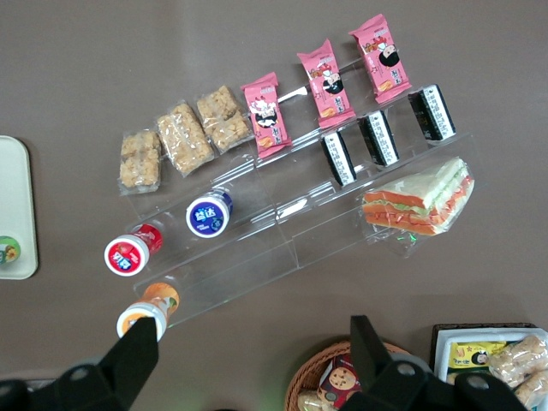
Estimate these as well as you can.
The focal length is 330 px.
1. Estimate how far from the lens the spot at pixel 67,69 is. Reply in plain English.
Its depth is about 56.4 centimetres.
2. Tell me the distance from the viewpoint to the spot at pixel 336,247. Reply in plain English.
62.2 centimetres from the camera.
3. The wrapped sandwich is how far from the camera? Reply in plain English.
About 35.3 centimetres from the camera.
